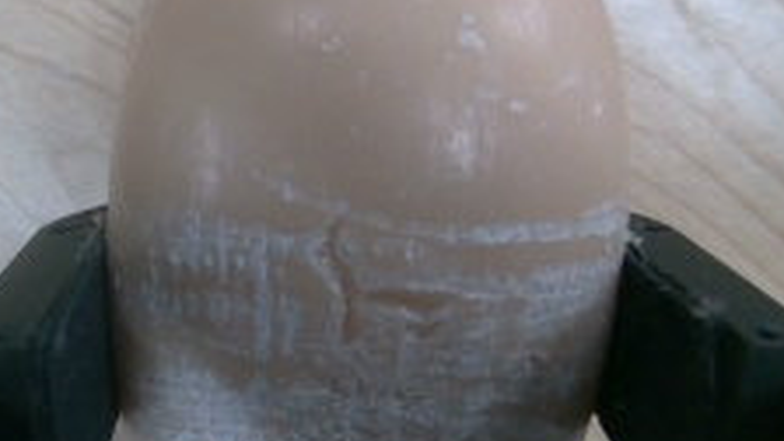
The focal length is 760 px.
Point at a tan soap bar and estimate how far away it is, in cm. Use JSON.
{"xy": [369, 239], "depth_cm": 6.5}
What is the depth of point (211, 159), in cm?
6.7
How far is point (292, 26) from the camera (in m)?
0.065
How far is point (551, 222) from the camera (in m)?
0.068
